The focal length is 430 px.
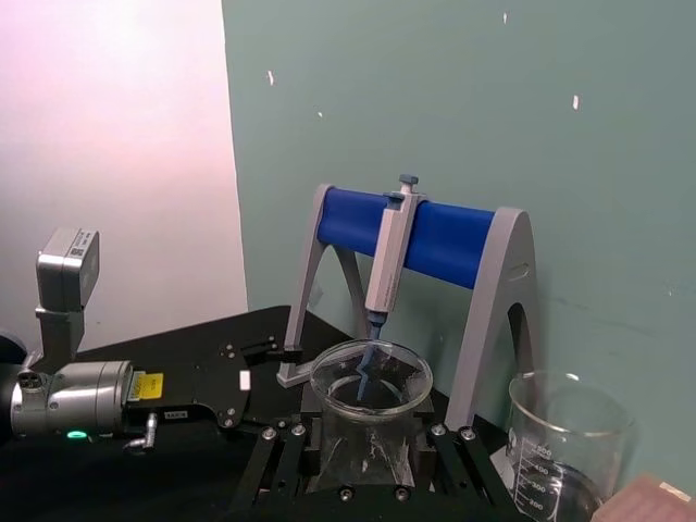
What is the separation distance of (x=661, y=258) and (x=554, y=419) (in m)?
0.171

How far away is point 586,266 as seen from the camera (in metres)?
0.387

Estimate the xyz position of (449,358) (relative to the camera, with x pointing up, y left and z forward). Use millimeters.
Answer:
(-126, -136, 556)

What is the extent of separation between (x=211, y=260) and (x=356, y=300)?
0.577 metres

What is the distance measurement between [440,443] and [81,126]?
996 mm

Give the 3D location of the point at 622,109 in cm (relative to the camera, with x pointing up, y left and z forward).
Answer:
(12.3, -22.4, 34.2)

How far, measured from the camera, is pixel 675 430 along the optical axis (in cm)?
34.7

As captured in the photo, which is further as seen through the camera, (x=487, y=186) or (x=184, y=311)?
(x=184, y=311)

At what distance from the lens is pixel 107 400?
1.056 feet

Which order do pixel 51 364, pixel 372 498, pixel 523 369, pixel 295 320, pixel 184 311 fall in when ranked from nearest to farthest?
pixel 372 498 → pixel 51 364 → pixel 523 369 → pixel 295 320 → pixel 184 311

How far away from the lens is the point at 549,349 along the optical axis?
430 millimetres

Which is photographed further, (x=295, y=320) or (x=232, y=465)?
(x=295, y=320)

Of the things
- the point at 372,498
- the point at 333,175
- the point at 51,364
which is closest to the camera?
the point at 372,498

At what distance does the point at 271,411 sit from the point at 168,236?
0.636 m

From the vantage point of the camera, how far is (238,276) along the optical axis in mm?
1137

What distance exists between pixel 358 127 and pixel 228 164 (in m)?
0.517

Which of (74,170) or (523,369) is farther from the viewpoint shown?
(74,170)

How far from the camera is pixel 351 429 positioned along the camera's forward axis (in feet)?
0.455

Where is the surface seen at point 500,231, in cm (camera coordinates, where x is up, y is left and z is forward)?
(2.4, -12.4, 33.9)

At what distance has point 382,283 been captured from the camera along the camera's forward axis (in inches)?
16.40

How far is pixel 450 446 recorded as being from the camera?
5.33 inches

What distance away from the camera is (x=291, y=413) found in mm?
528

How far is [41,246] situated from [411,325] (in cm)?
79.7
